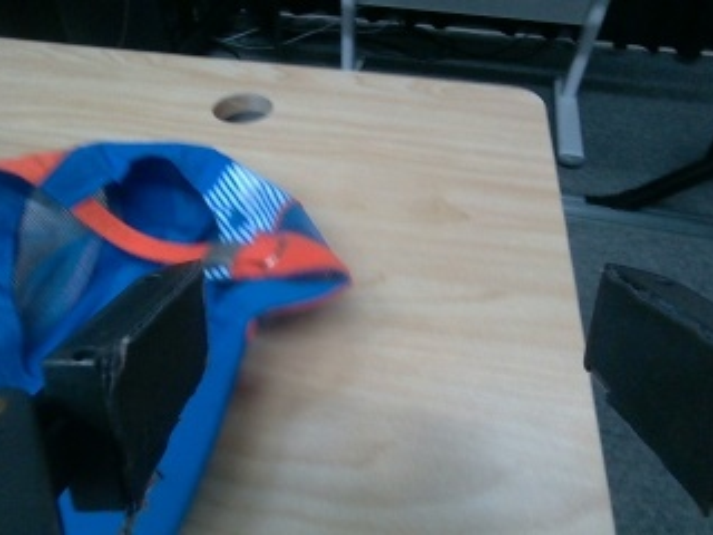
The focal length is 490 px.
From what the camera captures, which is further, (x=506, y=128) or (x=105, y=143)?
(x=506, y=128)

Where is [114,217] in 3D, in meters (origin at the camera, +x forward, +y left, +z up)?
(0.261, 0.132, 0.027)

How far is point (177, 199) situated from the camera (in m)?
0.290

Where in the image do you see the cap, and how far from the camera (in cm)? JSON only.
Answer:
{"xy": [12, 302], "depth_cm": 23.7}

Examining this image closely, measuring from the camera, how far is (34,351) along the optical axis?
0.233 metres

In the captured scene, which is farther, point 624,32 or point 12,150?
point 624,32

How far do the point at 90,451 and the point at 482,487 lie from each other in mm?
171

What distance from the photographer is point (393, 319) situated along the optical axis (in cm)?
25.4

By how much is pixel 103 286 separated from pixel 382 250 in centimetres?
15.5

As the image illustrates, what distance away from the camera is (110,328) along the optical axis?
0.232 feet

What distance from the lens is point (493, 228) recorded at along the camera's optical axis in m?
0.303

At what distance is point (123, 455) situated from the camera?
67mm

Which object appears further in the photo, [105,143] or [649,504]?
[649,504]

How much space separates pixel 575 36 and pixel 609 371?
215.1 cm

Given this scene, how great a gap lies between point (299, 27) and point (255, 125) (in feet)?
6.009

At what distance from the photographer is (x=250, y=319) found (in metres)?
0.202

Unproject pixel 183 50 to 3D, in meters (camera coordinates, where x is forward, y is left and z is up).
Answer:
(1.680, 0.607, 0.763)

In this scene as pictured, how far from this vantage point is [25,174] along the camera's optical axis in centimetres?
23.9
